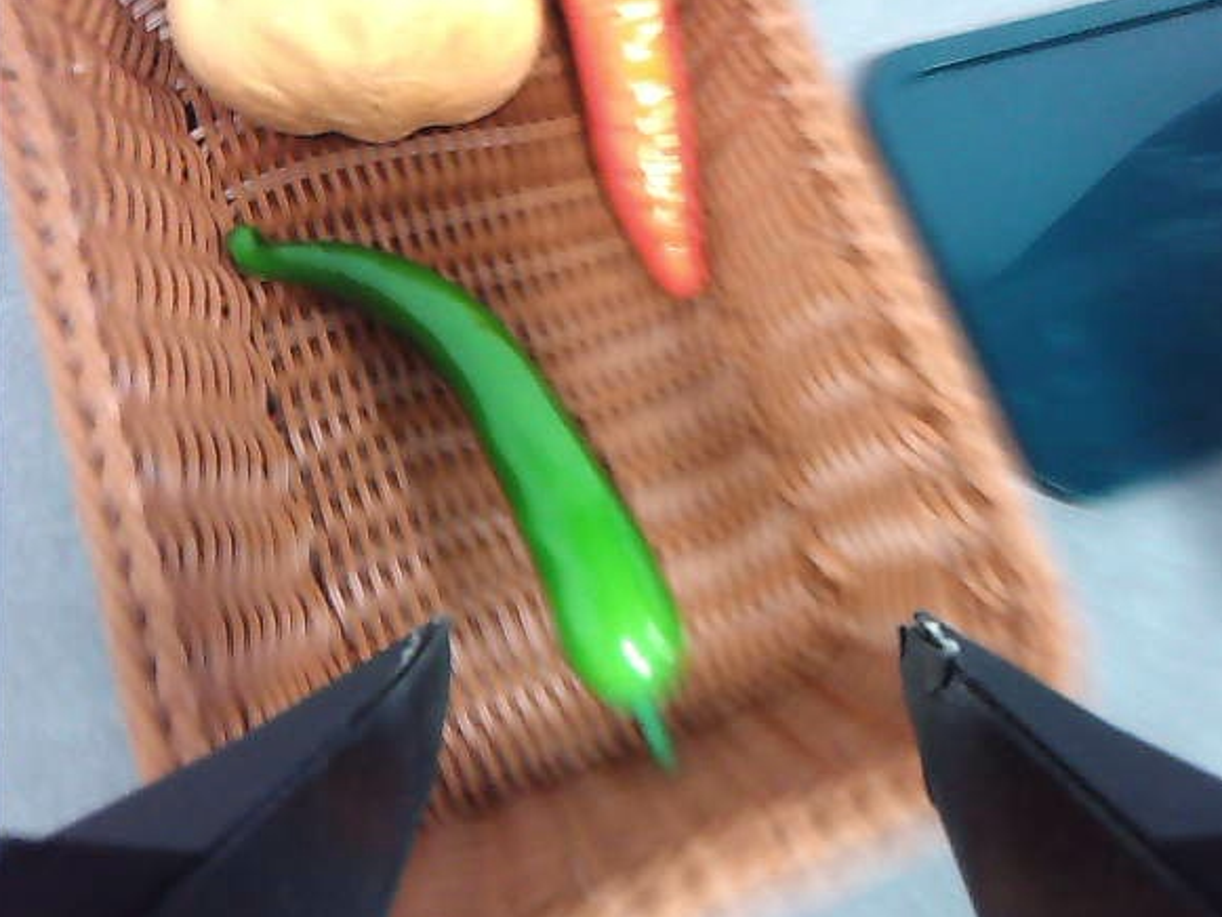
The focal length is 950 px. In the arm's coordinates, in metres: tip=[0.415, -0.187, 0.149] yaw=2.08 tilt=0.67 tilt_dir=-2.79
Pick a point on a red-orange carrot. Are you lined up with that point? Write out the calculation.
Red-orange carrot: at (634, 108)
Where the gripper would land, going straight down: (630, 690)
Offset right in the image: about -0.002 m
Offset up in the image: about 0.155 m
Image right, in the arm's axes = (cos(yaw), sin(yaw)) = (cos(2.08), sin(2.08)) = (-0.487, 0.873)
Image up, in the arm's axes = (-sin(yaw), cos(yaw)) = (-0.873, -0.487)
Move = offset right * image right + offset up * image up = -0.002 * (-0.487, 0.873) + 0.155 * (-0.873, -0.487) = (-0.134, -0.077) m
Target = tip + move = (0.415, -0.187) + (-0.134, -0.077) = (0.281, -0.264) m
Distance to move = sqrt((-0.134)^2 + (-0.077)^2) = 0.155 m
Lined up (within 0.02 m)? 0.155 >= 0.02, so no
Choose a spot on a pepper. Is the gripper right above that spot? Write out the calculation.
Pepper: at (543, 455)
Where the gripper would land, going straight down: (630, 690)
Offset right in the image: about -0.022 m
Offset up in the image: about 0.056 m
Image right, in the arm's axes = (cos(yaw), sin(yaw)) = (cos(2.08), sin(2.08)) = (-0.487, 0.873)
Image up, in the arm's axes = (-sin(yaw), cos(yaw)) = (-0.873, -0.487)
Move = offset right * image right + offset up * image up = -0.022 * (-0.487, 0.873) + 0.056 * (-0.873, -0.487) = (-0.038, -0.046) m
Target = tip + move = (0.415, -0.187) + (-0.038, -0.046) = (0.377, -0.233) m
Distance to move = sqrt((-0.038)^2 + (-0.046)^2) = 0.060 m
Lined up (within 0.02 m)? 0.060 >= 0.02, so no
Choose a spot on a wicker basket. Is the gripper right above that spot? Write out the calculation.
Wicker basket: at (179, 518)
Where the gripper would land, going straight down: (630, 690)
Offset right in the image: about -0.096 m
Offset up in the image: about 0.034 m
Image right, in the arm's axes = (cos(yaw), sin(yaw)) = (cos(2.08), sin(2.08)) = (-0.487, 0.873)
Image up, in the arm's axes = (-sin(yaw), cos(yaw)) = (-0.873, -0.487)
Move = offset right * image right + offset up * image up = -0.096 * (-0.487, 0.873) + 0.034 * (-0.873, -0.487) = (0.017, -0.100) m
Target = tip + move = (0.415, -0.187) + (0.017, -0.100) = (0.432, -0.287) m
Distance to move = sqrt(0.017^2 + (-0.100)^2) = 0.101 m
Lined up (within 0.02 m)? 0.101 >= 0.02, so no
